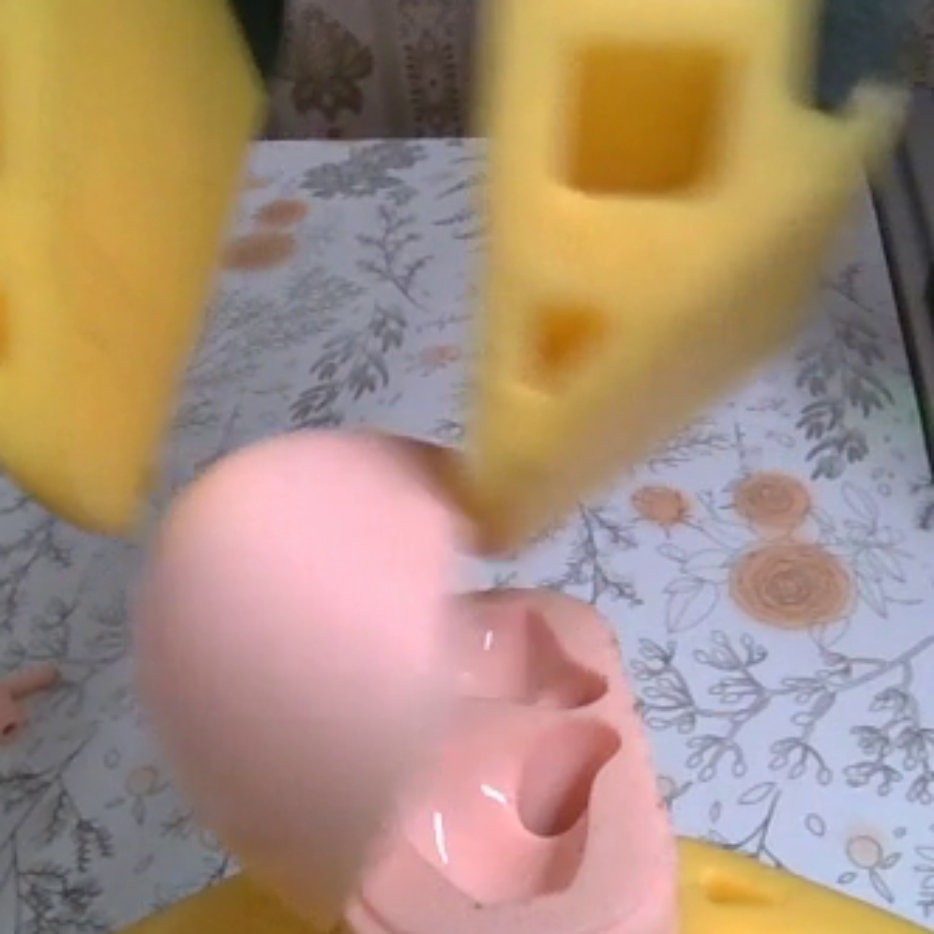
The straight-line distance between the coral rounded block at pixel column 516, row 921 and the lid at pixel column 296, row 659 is 0.018 m.
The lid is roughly 0.018 m across.
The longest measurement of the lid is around 0.029 m.
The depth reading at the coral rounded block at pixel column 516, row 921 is 0.058 m.
